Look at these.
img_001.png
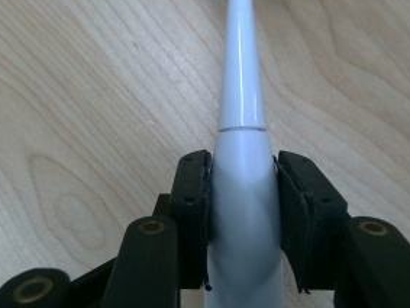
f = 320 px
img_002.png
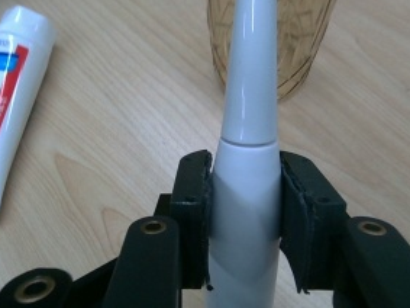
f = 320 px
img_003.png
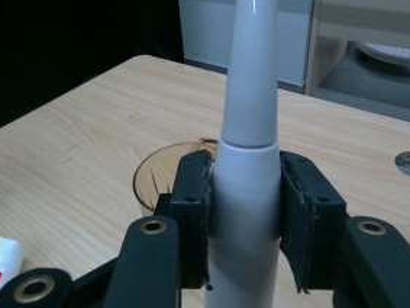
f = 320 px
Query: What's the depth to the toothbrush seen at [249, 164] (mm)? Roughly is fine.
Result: 86 millimetres.
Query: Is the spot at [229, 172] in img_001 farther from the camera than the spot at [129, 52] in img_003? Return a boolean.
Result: False
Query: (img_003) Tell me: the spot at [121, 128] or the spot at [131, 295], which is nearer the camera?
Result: The spot at [131, 295].
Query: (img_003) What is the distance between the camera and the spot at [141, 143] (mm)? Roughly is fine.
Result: 438 millimetres.
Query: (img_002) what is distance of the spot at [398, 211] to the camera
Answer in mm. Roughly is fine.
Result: 189 millimetres.
